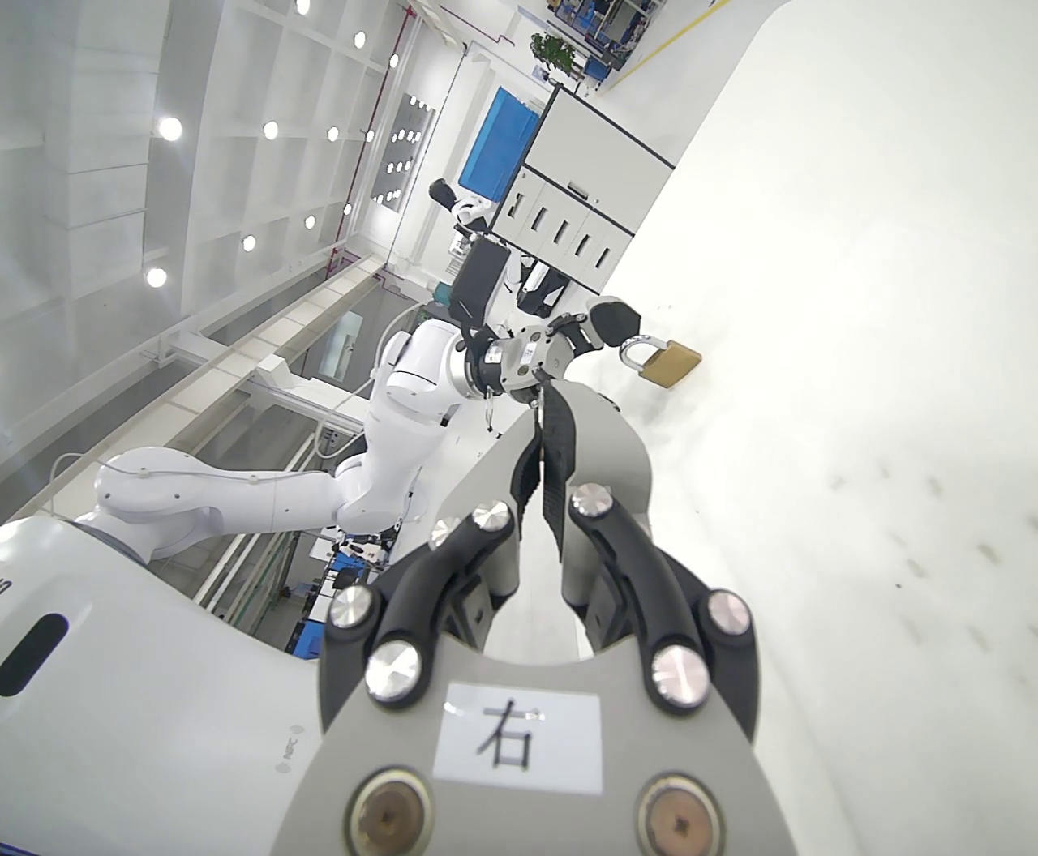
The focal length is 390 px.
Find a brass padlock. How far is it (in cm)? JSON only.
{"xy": [671, 361], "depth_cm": 32.6}
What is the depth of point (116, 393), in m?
3.596
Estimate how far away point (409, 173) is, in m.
5.779
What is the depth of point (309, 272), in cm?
563.2
